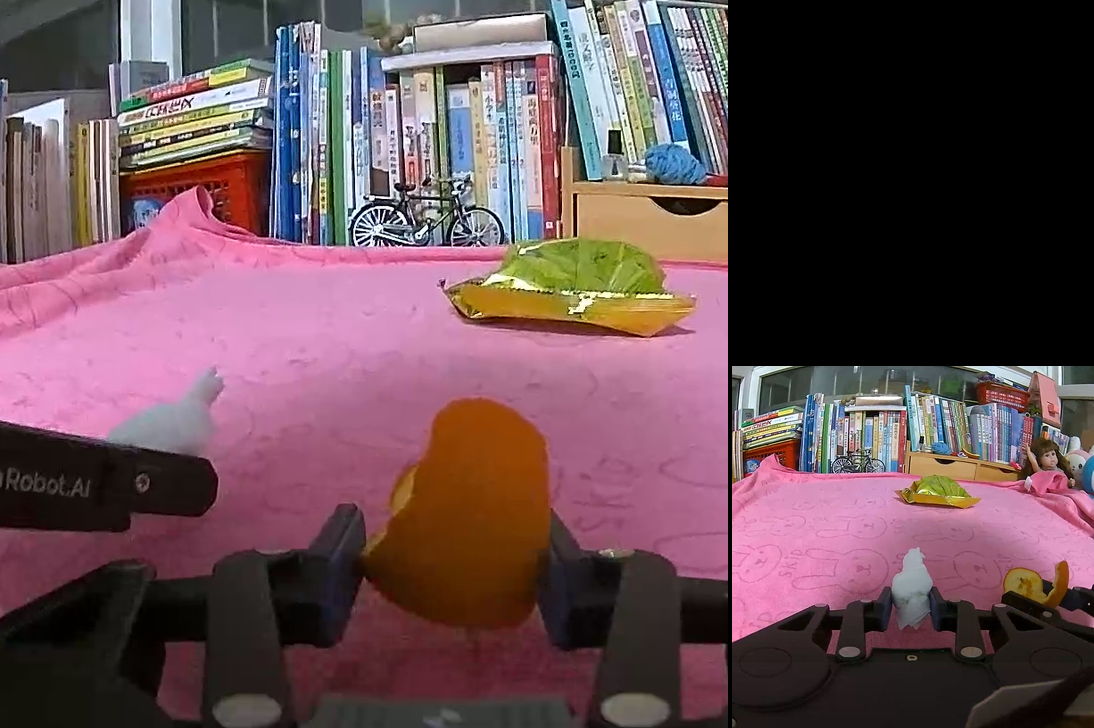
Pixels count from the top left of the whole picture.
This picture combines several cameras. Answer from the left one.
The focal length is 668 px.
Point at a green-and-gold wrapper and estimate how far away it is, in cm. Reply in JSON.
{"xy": [576, 292], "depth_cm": 40.2}
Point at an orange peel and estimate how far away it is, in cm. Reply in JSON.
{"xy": [464, 515], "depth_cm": 11.7}
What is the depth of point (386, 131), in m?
0.767
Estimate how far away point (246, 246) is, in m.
0.762
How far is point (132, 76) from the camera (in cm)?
95.9
